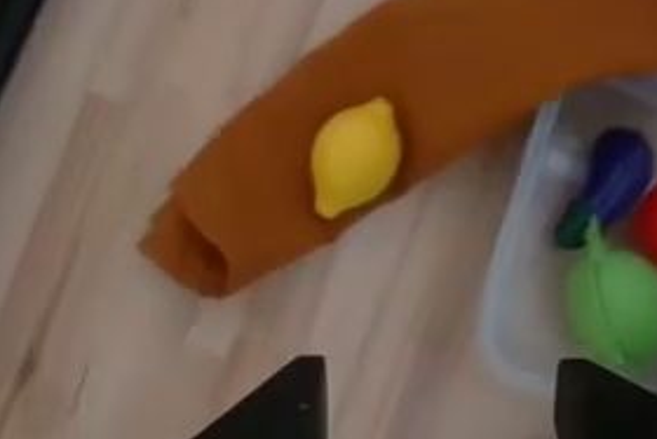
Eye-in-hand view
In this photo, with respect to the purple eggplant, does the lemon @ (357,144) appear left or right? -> left
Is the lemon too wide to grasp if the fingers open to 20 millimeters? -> yes
